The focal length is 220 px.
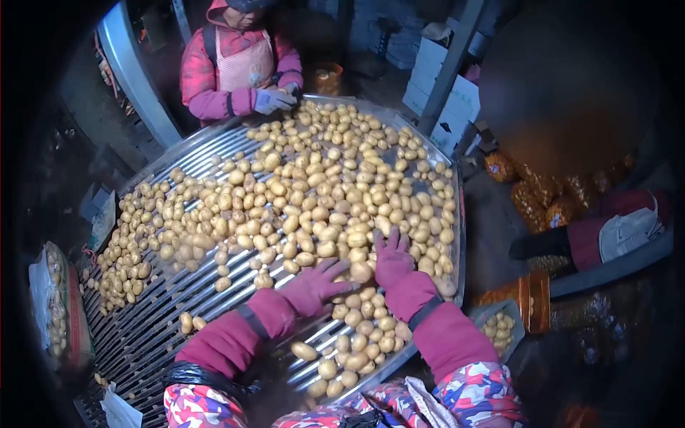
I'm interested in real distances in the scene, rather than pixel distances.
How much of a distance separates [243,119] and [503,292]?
142.1 centimetres

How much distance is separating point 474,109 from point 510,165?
2.053ft

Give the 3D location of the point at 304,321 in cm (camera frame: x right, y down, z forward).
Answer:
(-12.6, 20.2, 49.8)

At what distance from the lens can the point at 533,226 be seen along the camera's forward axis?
135.2cm

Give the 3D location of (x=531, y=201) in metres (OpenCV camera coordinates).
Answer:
(1.397, -0.288, 1.326)

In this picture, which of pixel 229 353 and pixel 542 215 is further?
pixel 542 215

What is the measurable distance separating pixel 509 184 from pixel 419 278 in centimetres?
170.9

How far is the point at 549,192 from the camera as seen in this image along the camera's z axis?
1097 mm

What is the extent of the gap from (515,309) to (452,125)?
1.262 m

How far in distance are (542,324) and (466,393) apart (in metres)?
0.927

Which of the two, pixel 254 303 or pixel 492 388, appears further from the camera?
pixel 254 303

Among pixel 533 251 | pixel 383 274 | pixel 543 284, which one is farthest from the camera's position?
pixel 533 251

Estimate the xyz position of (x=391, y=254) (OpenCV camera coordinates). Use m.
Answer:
(0.078, 0.037, 0.497)

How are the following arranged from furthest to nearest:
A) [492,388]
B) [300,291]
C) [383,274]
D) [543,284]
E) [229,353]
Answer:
1. [543,284]
2. [383,274]
3. [300,291]
4. [229,353]
5. [492,388]

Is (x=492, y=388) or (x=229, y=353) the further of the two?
(x=229, y=353)

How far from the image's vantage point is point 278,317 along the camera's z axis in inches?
14.02

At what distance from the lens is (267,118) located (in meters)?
0.648

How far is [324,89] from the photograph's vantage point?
3.368 ft

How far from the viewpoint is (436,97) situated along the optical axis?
1.160m

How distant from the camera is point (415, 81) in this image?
4.851ft

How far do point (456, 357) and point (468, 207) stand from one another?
1.553m

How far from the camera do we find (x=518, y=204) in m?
1.423

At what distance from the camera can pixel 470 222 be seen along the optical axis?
60.16 inches
